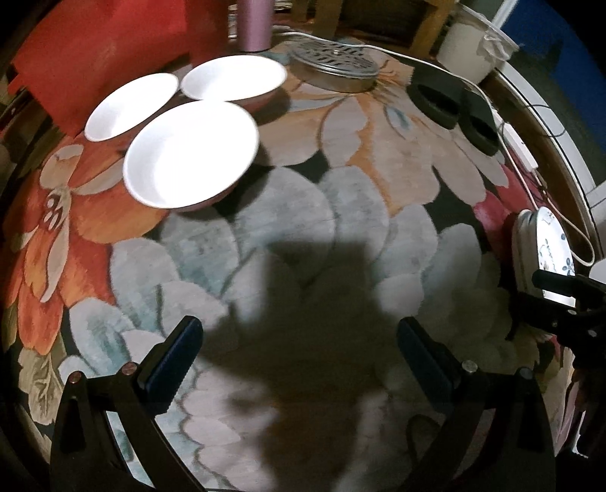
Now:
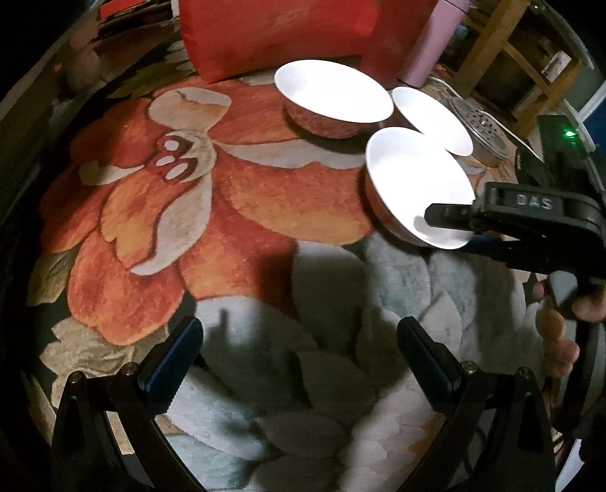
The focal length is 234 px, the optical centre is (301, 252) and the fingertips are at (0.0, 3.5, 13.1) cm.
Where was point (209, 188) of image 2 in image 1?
[67, 226]
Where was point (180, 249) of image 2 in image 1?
[58, 276]
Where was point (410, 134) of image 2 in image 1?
[173, 115]
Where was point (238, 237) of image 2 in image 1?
[82, 256]
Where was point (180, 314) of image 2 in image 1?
[64, 321]
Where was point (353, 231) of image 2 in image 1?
[151, 219]
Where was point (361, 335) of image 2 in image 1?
[165, 309]
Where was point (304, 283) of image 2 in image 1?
[118, 277]
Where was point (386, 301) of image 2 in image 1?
[184, 273]
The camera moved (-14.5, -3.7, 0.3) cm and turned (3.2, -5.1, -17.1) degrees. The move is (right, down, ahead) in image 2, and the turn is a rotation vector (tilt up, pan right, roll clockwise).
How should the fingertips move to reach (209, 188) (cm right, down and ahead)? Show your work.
In image 1: (67, 226)
Lens distortion: too large to triangulate
Depth by eye ~ 17.4 cm
Right of the camera ~ -7.5 cm
Down from the camera ~ -5.2 cm
Offset = (right, down, depth) - fingertips = (-7.5, -5.2, 17.4) - (0.0, 3.5, 13.1) = (-7.5, -8.7, 4.3) cm
Would the fingertips close on that exact spot? no
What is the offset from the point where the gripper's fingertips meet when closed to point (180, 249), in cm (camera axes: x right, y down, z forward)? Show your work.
In image 1: (58, 276)
Lens distortion: too large to triangulate
Depth by eye ~ 15.5 cm
Right of the camera ~ -8.9 cm
Down from the camera ~ -0.2 cm
Offset = (right, down, depth) - fingertips = (-8.9, -0.2, 15.5) - (0.0, 3.5, 13.1) = (-8.9, -3.7, 2.4) cm
Would the fingertips close on that exact spot? no
